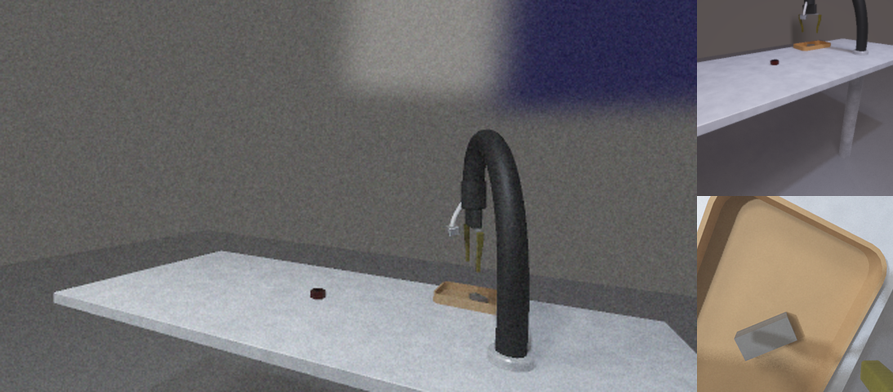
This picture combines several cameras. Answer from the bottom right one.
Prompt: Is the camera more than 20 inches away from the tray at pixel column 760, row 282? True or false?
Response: false

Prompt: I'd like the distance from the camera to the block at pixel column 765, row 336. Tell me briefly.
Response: About 7 inches from the camera.

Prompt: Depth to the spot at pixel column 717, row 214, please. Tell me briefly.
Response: 7 inches or so.

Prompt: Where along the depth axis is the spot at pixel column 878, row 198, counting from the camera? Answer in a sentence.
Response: It's roughly 7 inches from the lens.

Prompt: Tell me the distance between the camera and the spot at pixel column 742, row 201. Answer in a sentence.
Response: That's 7 inches.

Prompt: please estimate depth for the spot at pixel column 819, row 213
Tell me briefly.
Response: Depth: 7 inches.

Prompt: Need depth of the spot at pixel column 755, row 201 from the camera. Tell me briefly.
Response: 7 inches.

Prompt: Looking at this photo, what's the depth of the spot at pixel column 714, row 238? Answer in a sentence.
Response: The camera is 7 inches from the spot at pixel column 714, row 238.

